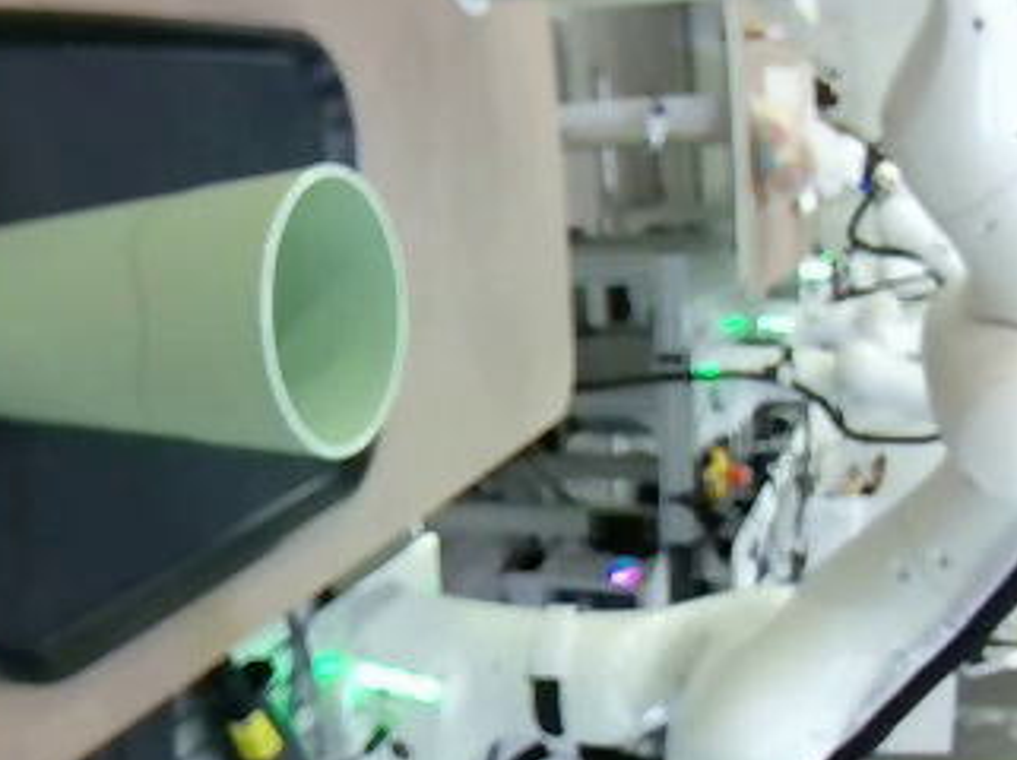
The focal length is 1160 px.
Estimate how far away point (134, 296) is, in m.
0.325
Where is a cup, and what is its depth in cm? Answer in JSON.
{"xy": [226, 311], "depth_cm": 30.8}
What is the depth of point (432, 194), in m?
0.765
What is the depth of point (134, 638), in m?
0.487
